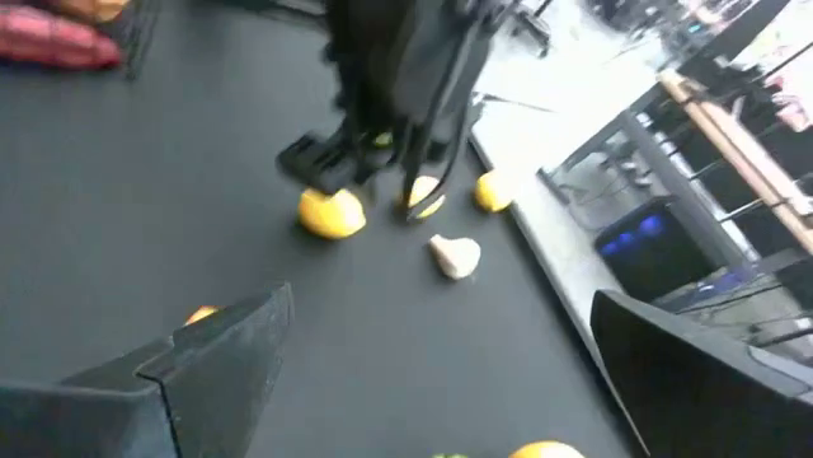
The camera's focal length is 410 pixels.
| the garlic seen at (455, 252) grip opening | 2.1 in |
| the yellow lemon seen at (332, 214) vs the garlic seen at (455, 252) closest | the yellow lemon |
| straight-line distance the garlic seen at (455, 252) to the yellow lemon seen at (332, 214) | 6.4 in |
